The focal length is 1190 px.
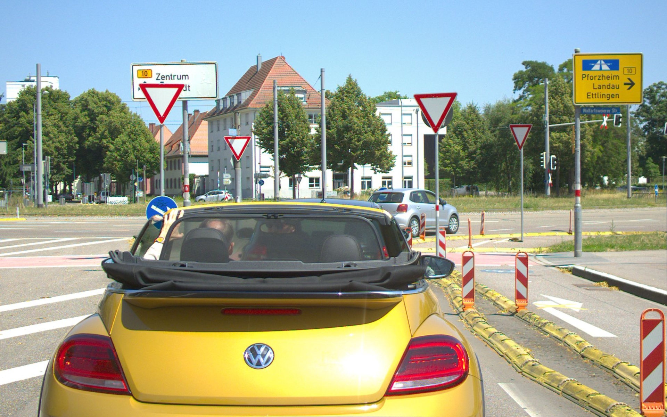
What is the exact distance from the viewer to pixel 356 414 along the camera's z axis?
170 inches

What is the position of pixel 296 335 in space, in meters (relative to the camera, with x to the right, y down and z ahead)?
(-0.13, 0.49, 4.50)

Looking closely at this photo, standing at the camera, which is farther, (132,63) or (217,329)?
(132,63)

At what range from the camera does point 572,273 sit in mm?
21513

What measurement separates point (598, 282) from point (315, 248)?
49.2 feet

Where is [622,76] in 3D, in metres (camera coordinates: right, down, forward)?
(6.25, -2.73, 25.57)

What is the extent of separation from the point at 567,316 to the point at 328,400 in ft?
34.9

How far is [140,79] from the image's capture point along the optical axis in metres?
24.9

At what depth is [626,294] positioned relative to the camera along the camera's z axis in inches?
699

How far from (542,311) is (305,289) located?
10772 millimetres

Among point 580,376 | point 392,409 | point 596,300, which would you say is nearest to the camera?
point 392,409

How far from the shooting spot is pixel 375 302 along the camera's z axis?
15.6 feet

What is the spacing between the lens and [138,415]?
14.2 ft

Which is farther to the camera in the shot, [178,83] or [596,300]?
[178,83]

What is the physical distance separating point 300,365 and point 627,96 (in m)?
22.3

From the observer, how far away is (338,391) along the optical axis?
14.3ft

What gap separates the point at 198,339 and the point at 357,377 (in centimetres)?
63

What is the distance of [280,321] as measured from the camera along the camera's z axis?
454cm

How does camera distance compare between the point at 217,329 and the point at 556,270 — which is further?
the point at 556,270

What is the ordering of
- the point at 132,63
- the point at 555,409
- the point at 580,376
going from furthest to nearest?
1. the point at 132,63
2. the point at 580,376
3. the point at 555,409

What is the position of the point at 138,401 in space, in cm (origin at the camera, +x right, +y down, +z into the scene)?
(-71, 72, 440)

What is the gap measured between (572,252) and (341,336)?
2384 centimetres

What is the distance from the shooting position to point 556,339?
12.3m
